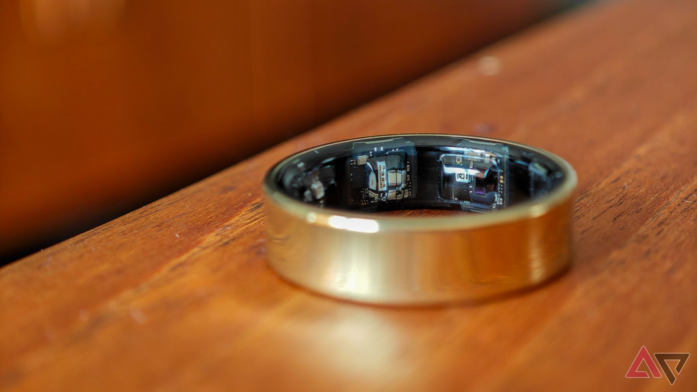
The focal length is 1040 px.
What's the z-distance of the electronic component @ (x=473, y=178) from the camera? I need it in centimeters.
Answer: The estimated depth of the electronic component @ (x=473, y=178) from the camera is 9.0 cm.
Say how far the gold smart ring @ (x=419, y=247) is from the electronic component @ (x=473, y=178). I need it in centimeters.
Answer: Measured in 3D, the distance from the gold smart ring @ (x=419, y=247) to the electronic component @ (x=473, y=178) is 2.0 cm.
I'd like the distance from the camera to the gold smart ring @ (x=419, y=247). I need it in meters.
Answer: The distance from the camera to the gold smart ring @ (x=419, y=247) is 0.072 m.
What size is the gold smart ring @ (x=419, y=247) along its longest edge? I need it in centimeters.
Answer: Measured end to end, the gold smart ring @ (x=419, y=247) is approximately 2.2 cm.
